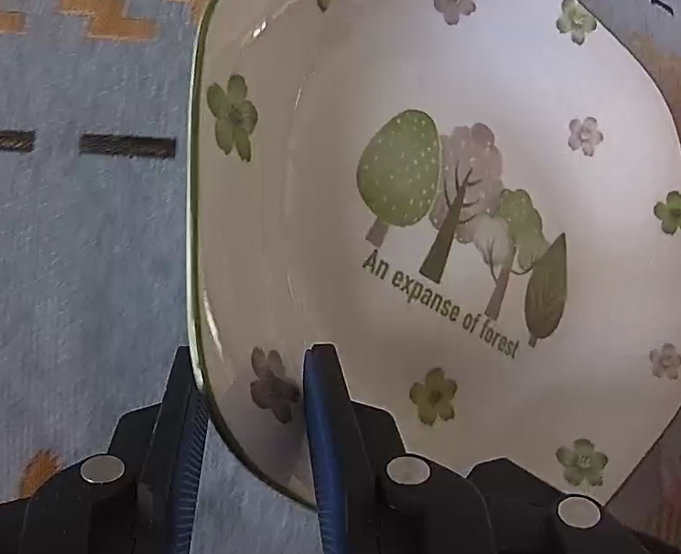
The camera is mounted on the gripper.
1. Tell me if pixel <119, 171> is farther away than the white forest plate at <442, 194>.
no
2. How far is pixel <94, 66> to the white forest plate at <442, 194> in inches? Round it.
4 in
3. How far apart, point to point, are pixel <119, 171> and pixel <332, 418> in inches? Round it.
3 in
